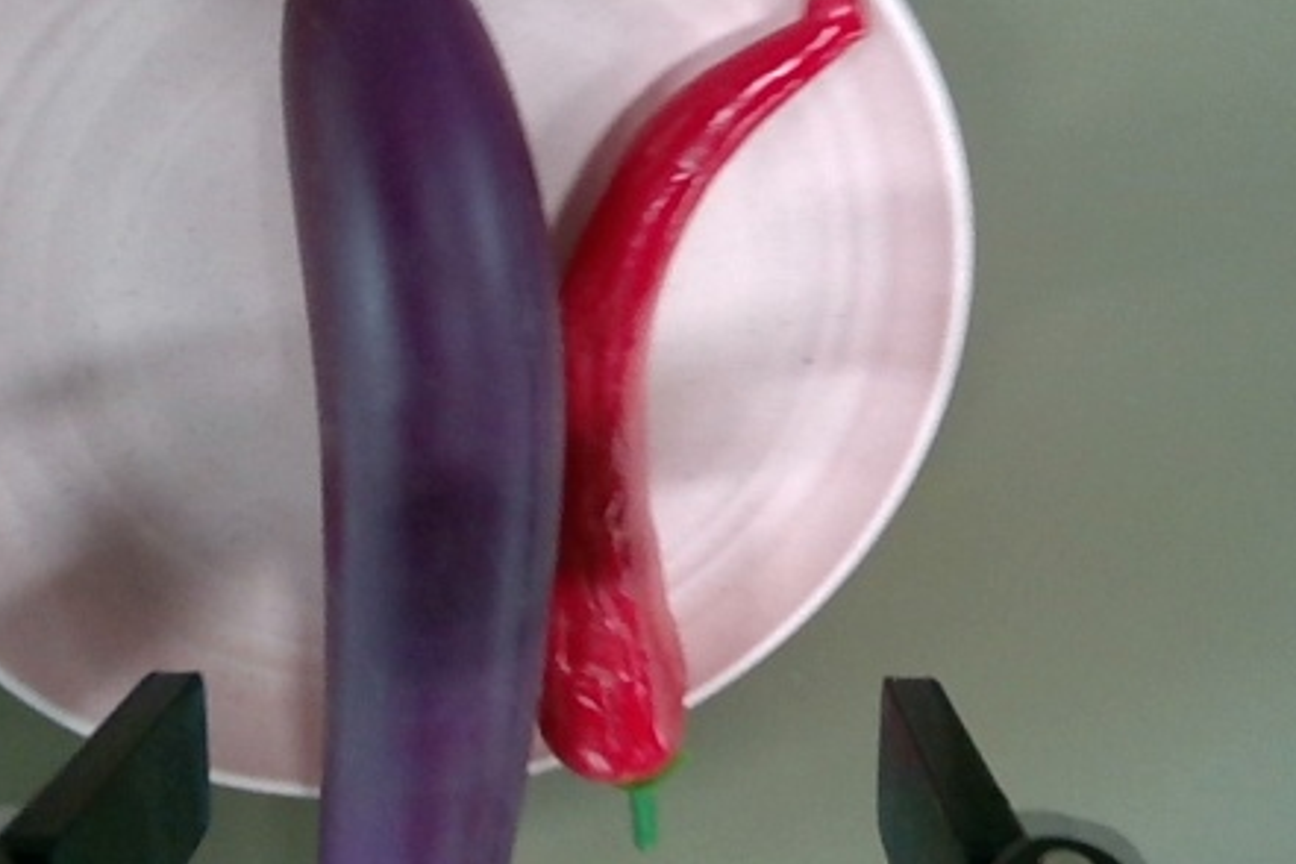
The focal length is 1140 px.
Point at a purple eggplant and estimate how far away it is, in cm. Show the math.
Location: (430, 286)
Endpoints: (322, 442), (559, 434)
Size in pixels = sqrt((559 - 322)^2 + (442 - 434)^2) = 237 px
Real size ≈ 3.5 cm
Depth = focal length * real size / size in pixels = 1140 * 3.5 / 237 = 16.8 cm
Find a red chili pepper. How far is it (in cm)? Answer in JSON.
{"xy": [615, 692], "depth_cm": 21.9}
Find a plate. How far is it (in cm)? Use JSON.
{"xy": [60, 345], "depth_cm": 19.5}
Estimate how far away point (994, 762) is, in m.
0.318
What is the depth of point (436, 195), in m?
0.154
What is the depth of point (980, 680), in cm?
30.4
